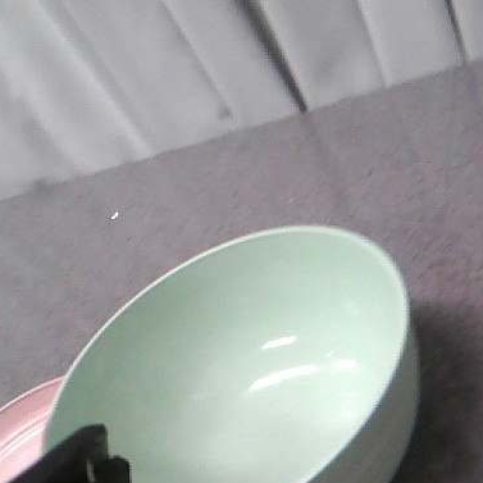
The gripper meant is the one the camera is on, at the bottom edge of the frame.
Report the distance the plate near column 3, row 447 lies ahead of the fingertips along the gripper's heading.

Around 30.4 cm to go.

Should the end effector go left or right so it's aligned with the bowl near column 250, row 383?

Left.

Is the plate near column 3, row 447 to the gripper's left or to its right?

Hmm, left.

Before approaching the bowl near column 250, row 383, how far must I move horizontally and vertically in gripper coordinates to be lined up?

In the gripper's own frame, pointing the fingers straight at the bowl near column 250, row 383 calls for a shift of 4.7 cm to the left and 12.3 cm down.

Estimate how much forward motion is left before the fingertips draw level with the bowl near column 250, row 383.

25.5 cm from the fingertips.

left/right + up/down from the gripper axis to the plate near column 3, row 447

Shift 23.9 cm to the left and 20.4 cm down.

